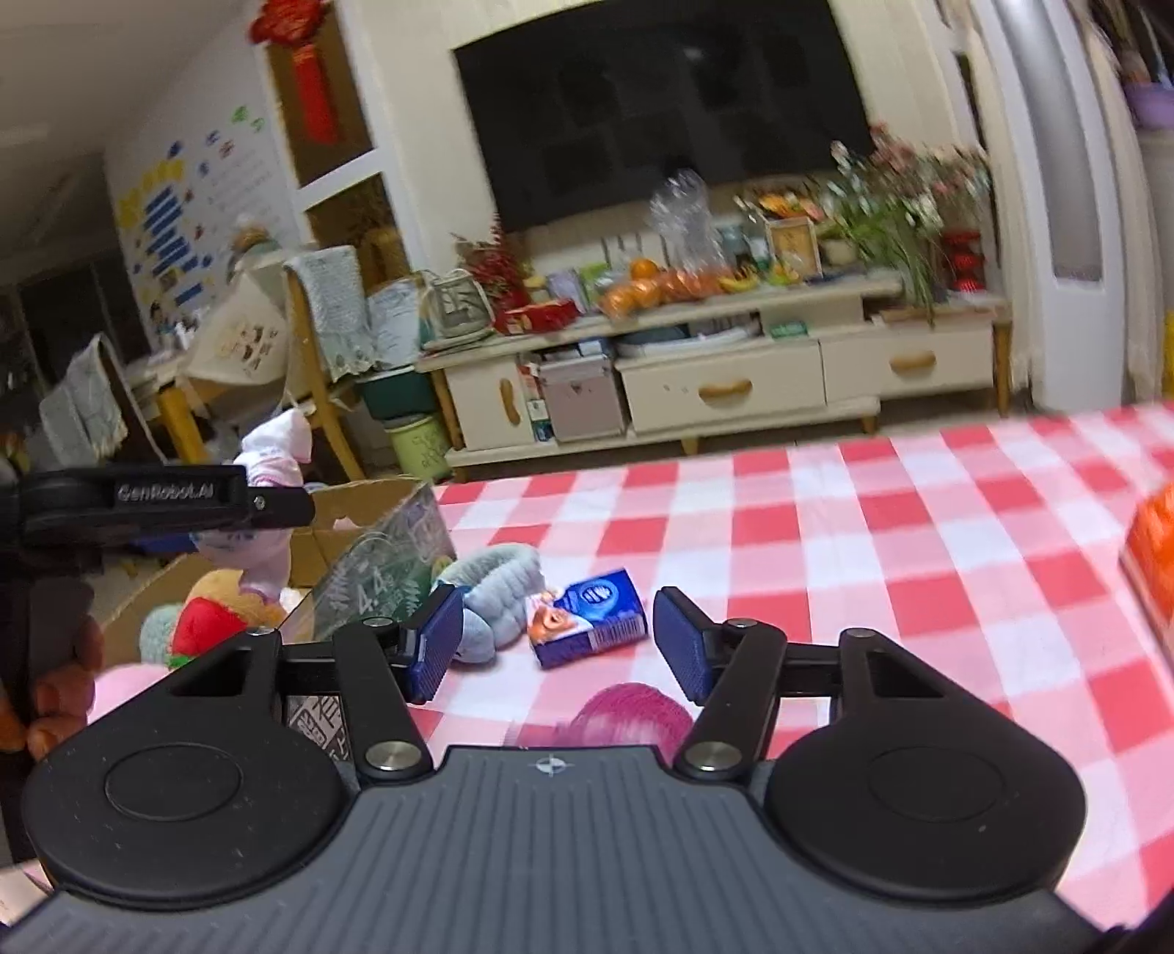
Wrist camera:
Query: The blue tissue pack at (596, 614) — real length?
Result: Somewhere around 6.5cm.
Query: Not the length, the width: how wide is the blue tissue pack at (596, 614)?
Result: Looks like 4.3cm.
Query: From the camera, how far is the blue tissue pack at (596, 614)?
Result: Looks like 29.6cm.
